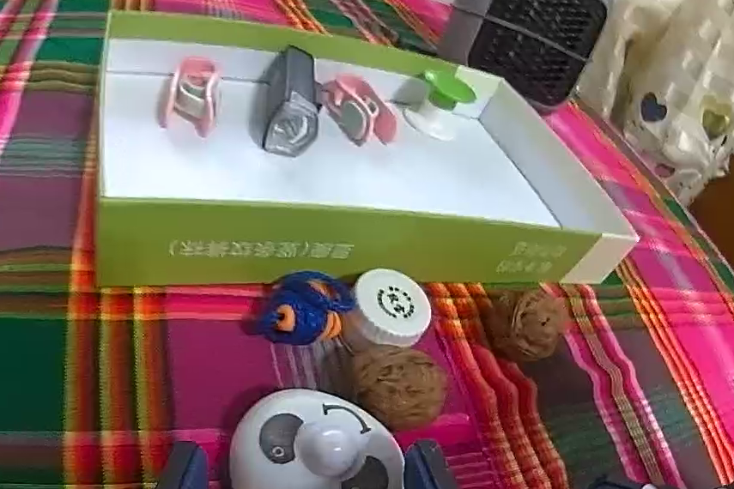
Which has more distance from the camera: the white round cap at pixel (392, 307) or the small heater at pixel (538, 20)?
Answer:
The more distant is the small heater.
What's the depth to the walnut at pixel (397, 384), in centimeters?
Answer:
Estimated at 14.1 centimeters.
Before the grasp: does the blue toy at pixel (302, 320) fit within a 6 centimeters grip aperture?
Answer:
yep
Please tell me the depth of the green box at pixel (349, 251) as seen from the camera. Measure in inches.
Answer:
Its depth is about 6.7 inches.
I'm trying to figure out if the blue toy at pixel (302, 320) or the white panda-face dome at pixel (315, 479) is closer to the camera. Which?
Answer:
Closer: the white panda-face dome
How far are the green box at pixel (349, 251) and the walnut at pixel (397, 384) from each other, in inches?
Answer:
2.0 inches
